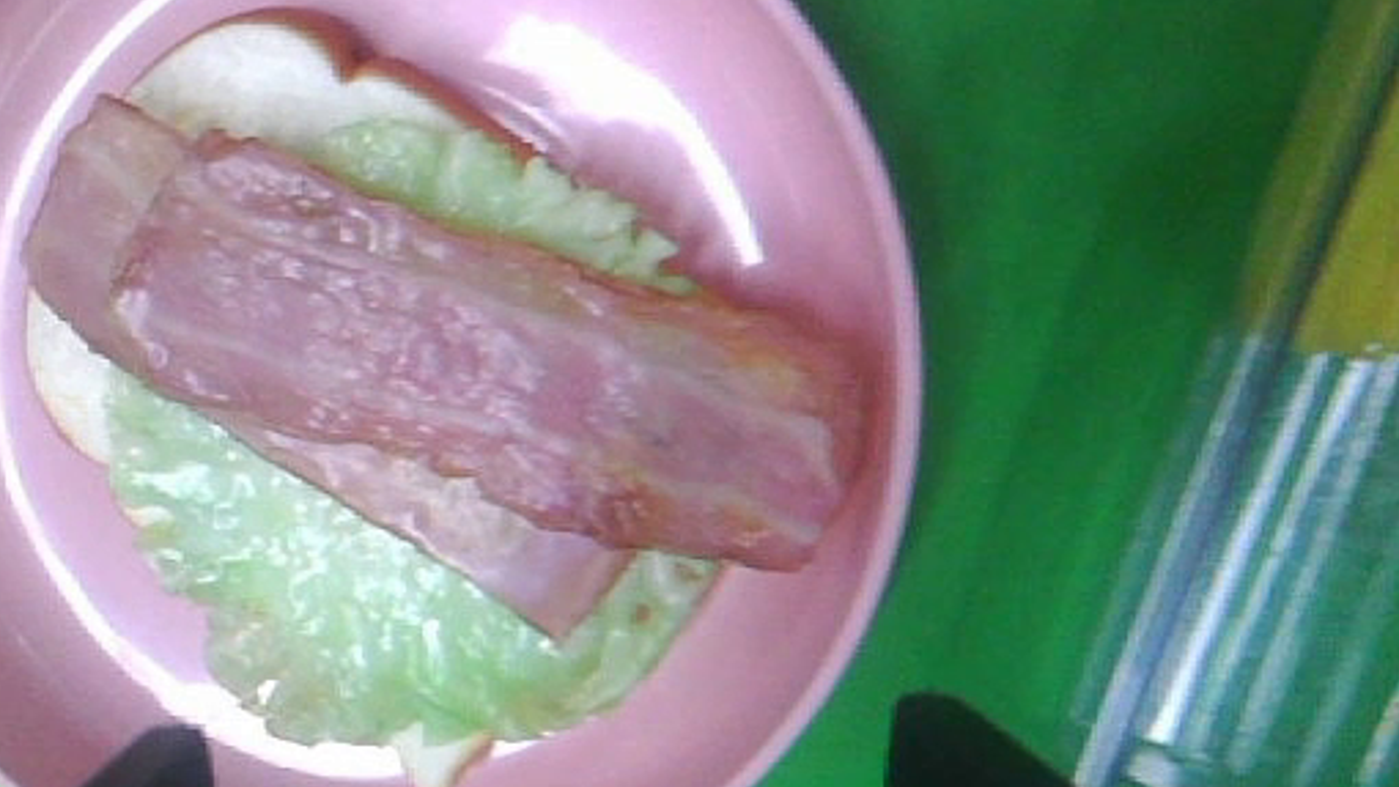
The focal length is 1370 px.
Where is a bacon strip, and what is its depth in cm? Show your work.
Position in the image: (626, 415)
Opposite edges: (129, 243), (843, 484)
Span in pixels = √((843 - 129)² + (484 - 243)²) = 754 px
True span ≈ 13.3 cm
Depth = focal length × true span / span in pixels = 1370 × 13.3 / 754 = 24.2 cm
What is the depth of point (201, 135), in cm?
23.8
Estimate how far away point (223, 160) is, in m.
0.236
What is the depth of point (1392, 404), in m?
0.243
